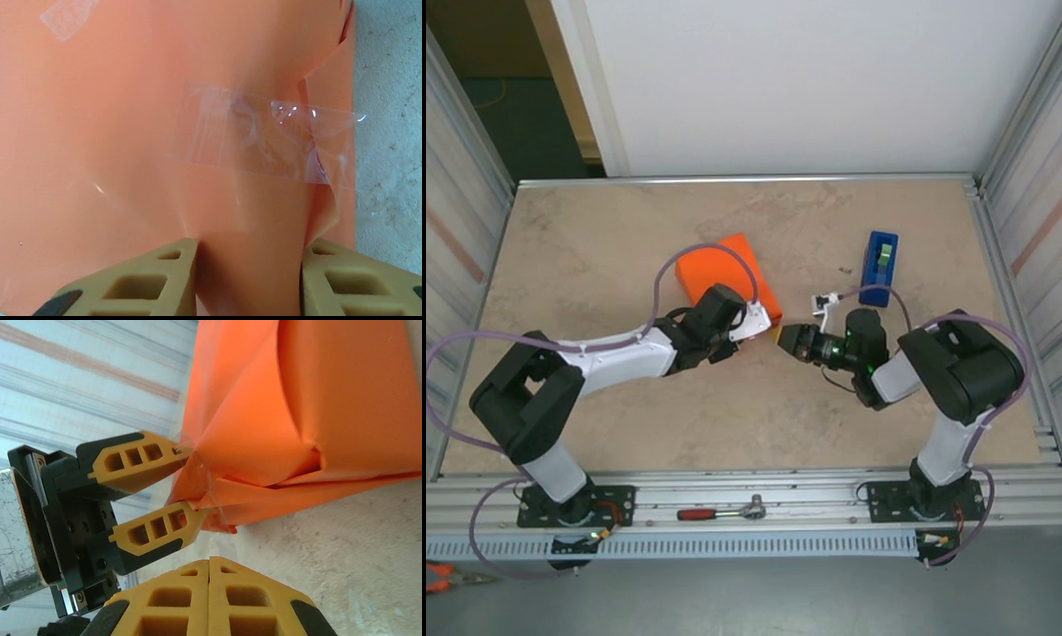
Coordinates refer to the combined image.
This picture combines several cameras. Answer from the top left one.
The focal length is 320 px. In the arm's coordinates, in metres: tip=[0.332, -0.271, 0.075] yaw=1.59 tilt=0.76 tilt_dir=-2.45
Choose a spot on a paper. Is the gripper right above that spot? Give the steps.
Paper: at (189, 61)
Where the gripper would land: (245, 250)
Offset right in the image ≈ -0.010 m
Offset up in the image ≈ 0.054 m
Image right, in the arm's axes = (cos(yaw), sin(yaw)) = (cos(1.59), sin(1.59)) = (-0.019, 1.000)
Image up, in the arm's axes = (-sin(yaw), cos(yaw)) = (-1.000, -0.019)
Move = offset right × image right + offset up × image up = -0.010 × (-0.019, 1.000) + 0.054 × (-1.000, -0.019) = (-0.054, -0.011) m
Target = tip + move = (0.332, -0.271) + (-0.054, -0.011) = (0.278, -0.282) m
Distance to move = √((-0.054)² + (-0.011)²) = 0.055 m
Lined up (within 0.02 m)? 0.055 ≥ 0.02, so no
